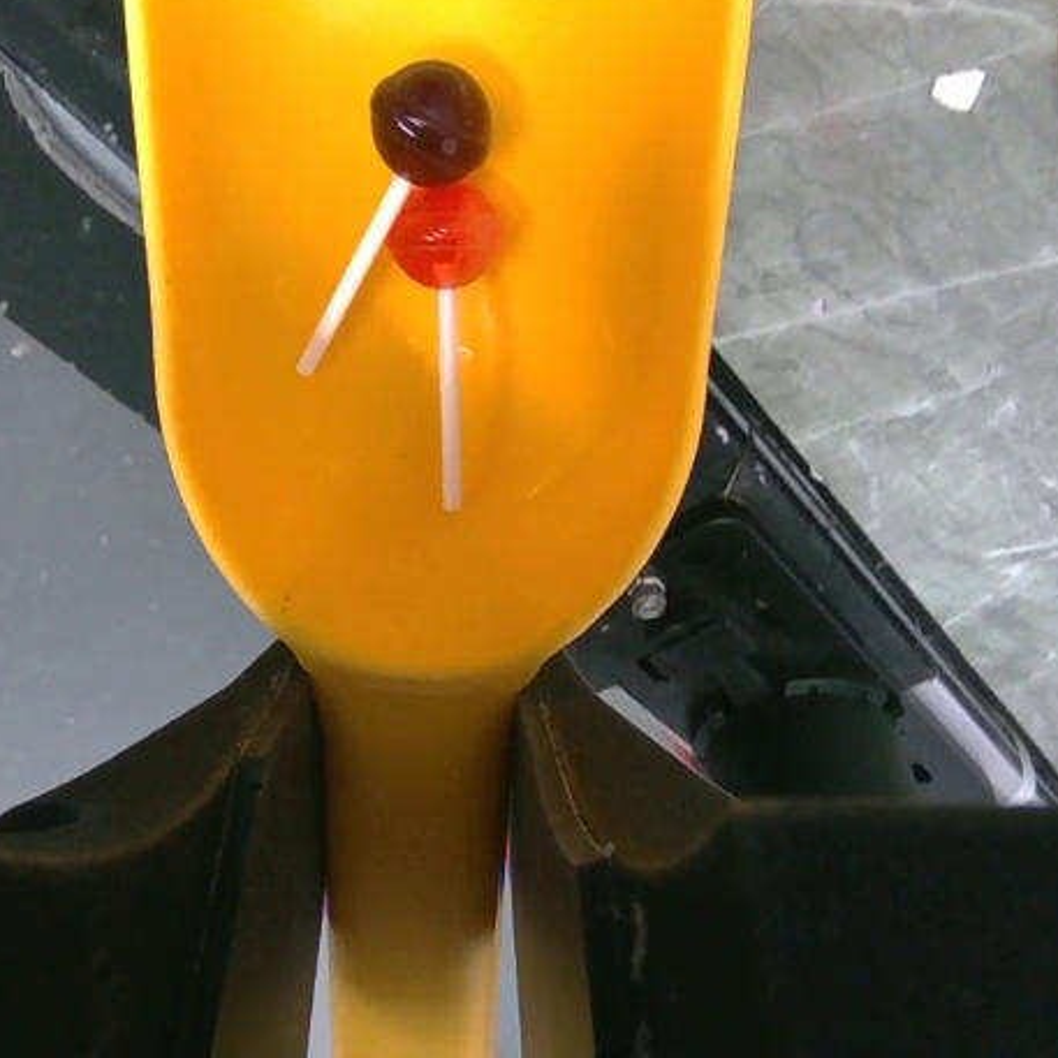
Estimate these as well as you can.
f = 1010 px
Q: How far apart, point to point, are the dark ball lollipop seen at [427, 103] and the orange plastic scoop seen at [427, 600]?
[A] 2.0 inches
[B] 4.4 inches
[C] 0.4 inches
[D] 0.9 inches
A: [A]
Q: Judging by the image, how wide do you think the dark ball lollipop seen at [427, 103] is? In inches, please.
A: 0.5 inches
